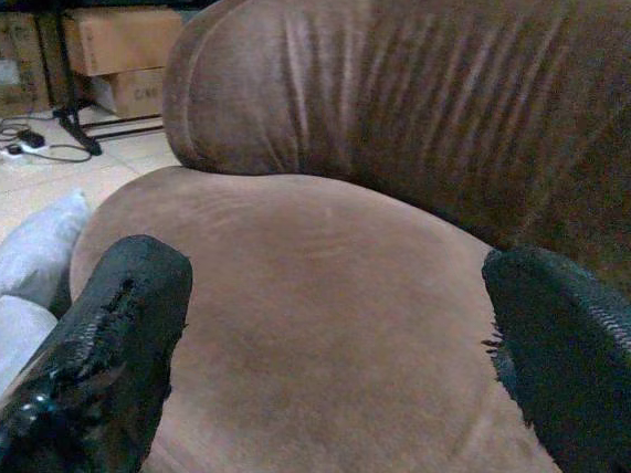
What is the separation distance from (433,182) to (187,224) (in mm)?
384

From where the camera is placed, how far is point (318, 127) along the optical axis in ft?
2.523

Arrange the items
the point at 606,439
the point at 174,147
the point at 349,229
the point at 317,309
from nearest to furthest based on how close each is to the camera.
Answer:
1. the point at 606,439
2. the point at 317,309
3. the point at 349,229
4. the point at 174,147

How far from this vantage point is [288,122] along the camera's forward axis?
2.492 ft

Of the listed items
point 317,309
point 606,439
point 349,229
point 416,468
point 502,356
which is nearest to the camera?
point 606,439

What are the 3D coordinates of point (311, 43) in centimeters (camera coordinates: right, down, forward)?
(-0.7, -31.8, 73.1)

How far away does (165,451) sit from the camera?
37.3 centimetres

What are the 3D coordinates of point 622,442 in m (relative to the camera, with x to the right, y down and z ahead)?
(0.042, 0.028, 0.065)

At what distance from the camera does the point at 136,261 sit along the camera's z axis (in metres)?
0.082

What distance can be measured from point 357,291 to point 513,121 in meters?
0.345

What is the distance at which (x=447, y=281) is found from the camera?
0.546 m

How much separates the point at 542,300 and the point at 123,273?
0.074 metres

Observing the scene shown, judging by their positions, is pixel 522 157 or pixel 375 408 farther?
pixel 522 157

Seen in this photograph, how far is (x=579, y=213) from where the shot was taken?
543mm

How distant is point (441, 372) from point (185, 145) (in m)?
0.537

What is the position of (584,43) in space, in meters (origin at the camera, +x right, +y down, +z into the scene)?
(0.347, -0.250, 0.582)

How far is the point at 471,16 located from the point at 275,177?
1.291 ft

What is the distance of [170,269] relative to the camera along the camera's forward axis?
0.090m

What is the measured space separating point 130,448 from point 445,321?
0.443 meters

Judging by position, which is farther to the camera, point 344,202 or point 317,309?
point 344,202

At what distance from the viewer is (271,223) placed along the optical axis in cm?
57.9

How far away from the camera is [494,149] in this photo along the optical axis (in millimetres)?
643
